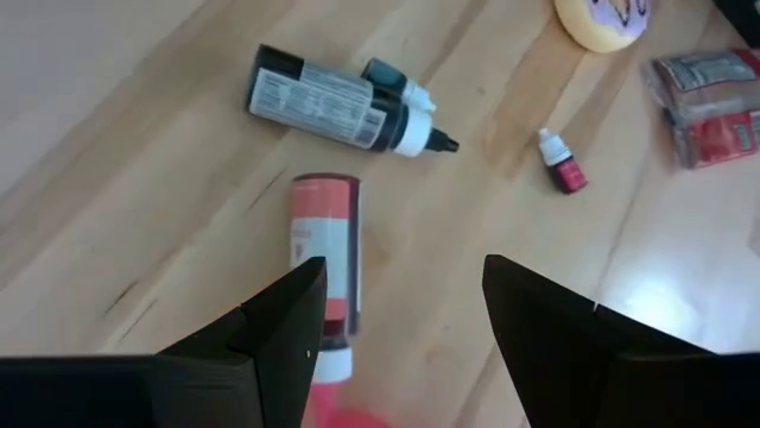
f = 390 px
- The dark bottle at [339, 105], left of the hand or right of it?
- Left
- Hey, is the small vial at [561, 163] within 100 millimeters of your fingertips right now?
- No
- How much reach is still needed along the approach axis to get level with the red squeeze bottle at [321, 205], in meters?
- 0.076 meters
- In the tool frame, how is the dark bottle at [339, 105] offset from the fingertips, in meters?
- Left by 0.030 meters, up by 0.038 meters, forward by 0.102 meters
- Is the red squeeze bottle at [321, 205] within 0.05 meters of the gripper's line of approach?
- Yes
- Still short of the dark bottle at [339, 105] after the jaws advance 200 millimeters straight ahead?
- No
